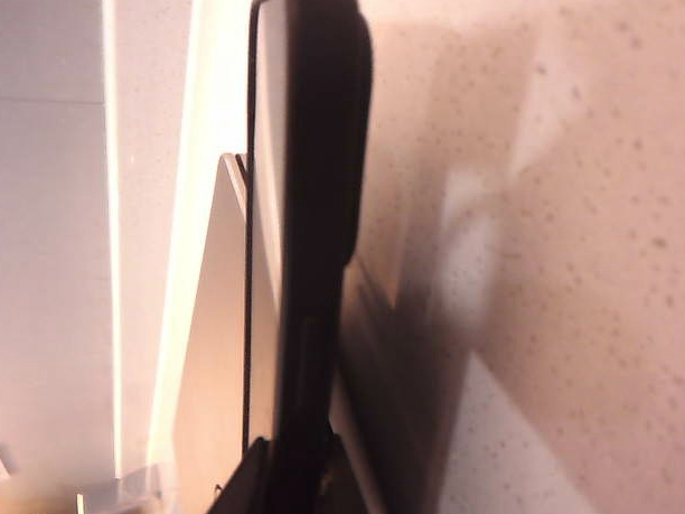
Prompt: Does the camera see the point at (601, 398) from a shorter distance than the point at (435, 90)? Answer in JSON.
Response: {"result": true}

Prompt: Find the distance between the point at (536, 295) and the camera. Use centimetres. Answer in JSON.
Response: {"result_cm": 8.6}

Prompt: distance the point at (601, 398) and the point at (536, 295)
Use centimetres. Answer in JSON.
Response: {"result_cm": 1.8}

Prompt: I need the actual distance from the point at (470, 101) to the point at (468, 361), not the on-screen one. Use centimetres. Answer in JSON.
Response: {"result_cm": 5.0}

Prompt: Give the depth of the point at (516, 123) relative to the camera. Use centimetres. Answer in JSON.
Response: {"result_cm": 8.7}

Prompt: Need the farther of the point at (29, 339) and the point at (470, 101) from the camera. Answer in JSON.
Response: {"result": "point at (29, 339)"}

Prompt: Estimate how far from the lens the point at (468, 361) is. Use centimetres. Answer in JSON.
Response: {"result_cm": 10.1}

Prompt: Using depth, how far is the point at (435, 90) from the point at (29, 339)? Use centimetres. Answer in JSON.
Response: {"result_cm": 60.5}

